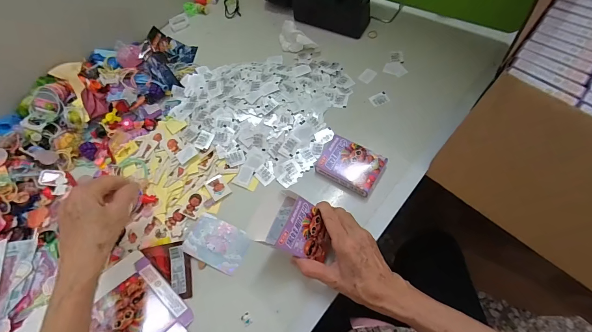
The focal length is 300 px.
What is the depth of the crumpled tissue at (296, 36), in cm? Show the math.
Edge pixels: (280, 44), (317, 45)
True size ≈ 7.3 cm
Apparent size = √((317 − 280)² + (45 − 44)²) = 37 px
Distance from the camera = focal length × true size ÷ apparent size = 300 × 7.3 ÷ 37 = 59.2 cm
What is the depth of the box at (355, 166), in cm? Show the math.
Edge pixels: (323, 147), (380, 177)
True size ≈ 9.9 cm
Apparent size = √((380 − 323)² + (177 − 147)²) = 64 px
Distance from the camera = focal length × true size ÷ apparent size = 300 × 9.9 ÷ 64 = 46.4 cm
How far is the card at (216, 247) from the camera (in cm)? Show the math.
Edge pixels: (187, 229), (244, 257)
True size ≈ 9.2 cm
Apparent size = √((244 − 187)² + (257 − 229)²) = 64 px
Distance from the camera = focal length × true size ÷ apparent size = 300 × 9.2 ÷ 64 = 43.1 cm
